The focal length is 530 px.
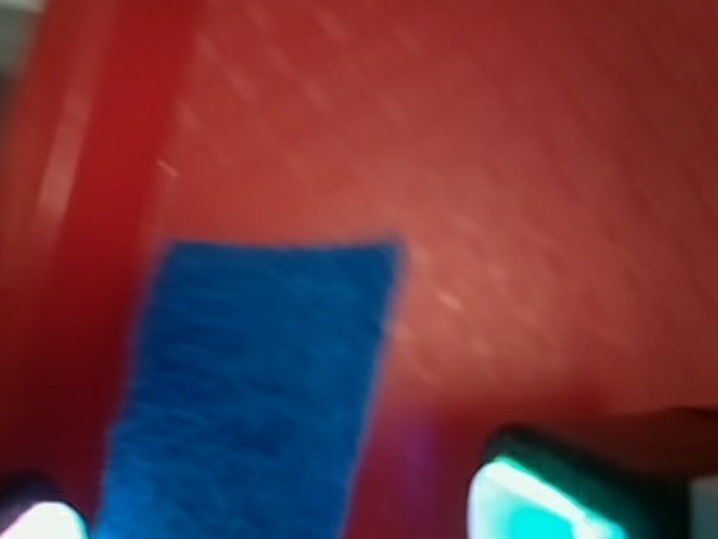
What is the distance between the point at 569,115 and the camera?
0.093 meters

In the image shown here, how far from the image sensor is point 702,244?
92 mm

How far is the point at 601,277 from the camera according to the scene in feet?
0.295

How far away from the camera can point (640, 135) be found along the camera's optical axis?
9.3 centimetres

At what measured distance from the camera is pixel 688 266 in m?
0.092

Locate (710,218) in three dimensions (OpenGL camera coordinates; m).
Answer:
(0.060, 0.009, -0.093)

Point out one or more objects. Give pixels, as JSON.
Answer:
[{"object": "blue sponge", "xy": [243, 471]}]

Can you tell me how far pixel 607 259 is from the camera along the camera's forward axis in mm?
90

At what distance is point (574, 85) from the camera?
9.3 cm

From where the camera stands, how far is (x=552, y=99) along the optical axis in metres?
0.093
